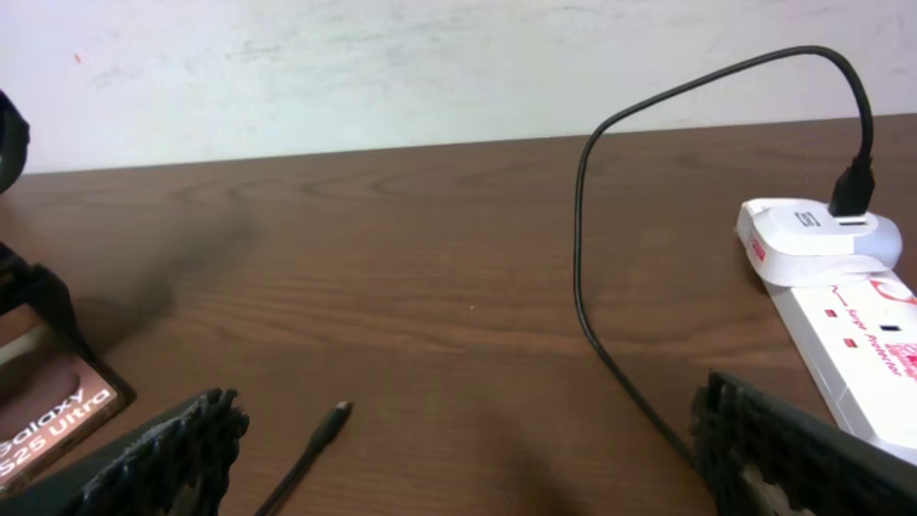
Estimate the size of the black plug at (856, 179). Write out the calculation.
Real size ≈ 3.3 cm
Opposite edges: (846, 215), (863, 157)
Size in pixels = sqrt((863 - 846)^2 + (215 - 157)^2) = 60 px
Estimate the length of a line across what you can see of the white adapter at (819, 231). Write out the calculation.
Real size ≈ 5.1 cm
Opposite edges: (819, 202), (819, 284)
Size in pixels = 284 - 202 = 82 px
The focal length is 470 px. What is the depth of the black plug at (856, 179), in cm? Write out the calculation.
Distance from the camera = focal length * real size / size in pixels = 470 * 3.3 / 60 = 25.9 cm
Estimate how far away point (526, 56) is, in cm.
51.5
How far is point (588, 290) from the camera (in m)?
0.339
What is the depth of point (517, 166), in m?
0.514
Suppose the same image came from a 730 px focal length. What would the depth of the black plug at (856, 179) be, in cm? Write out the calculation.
Distance from the camera = focal length * real size / size in pixels = 730 * 3.3 / 60 = 40.1 cm
